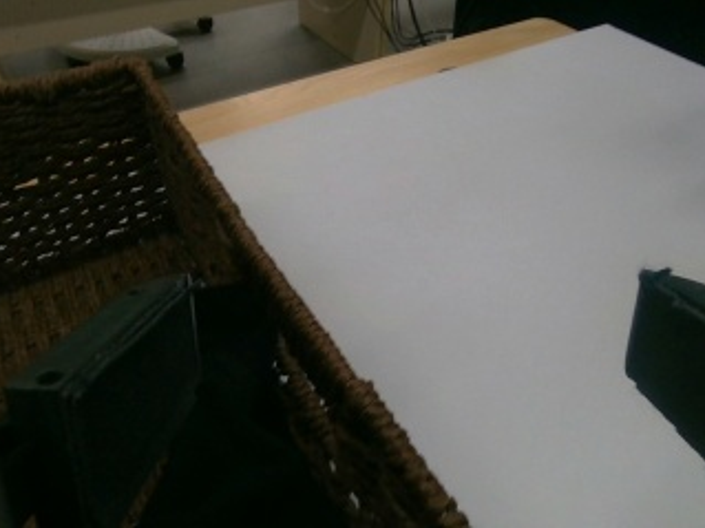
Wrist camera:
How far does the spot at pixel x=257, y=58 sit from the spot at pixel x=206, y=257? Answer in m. 1.850m or so.
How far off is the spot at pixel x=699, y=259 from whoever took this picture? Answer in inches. Approximately 13.5in.
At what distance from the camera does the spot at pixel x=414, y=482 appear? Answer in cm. About 12.3cm.
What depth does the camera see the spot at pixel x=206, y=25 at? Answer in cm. Its depth is about 204.5cm.
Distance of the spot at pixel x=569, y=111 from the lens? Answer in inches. It's roughly 18.9in from the lens.
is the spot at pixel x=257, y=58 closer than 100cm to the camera no
